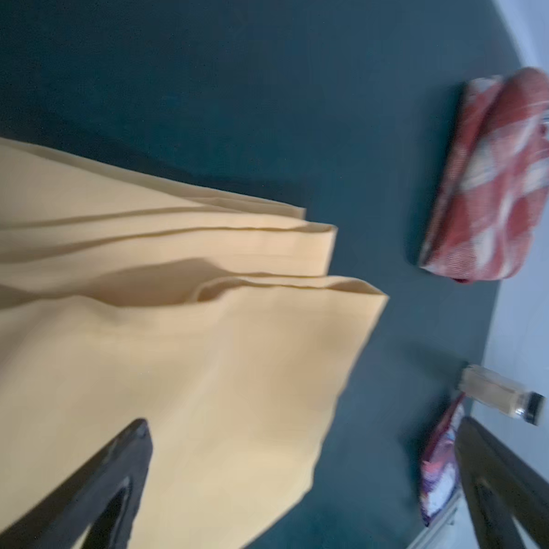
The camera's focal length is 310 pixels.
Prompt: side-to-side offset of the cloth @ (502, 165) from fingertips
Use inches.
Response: right 8.3

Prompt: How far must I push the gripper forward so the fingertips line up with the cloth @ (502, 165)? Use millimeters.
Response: 267

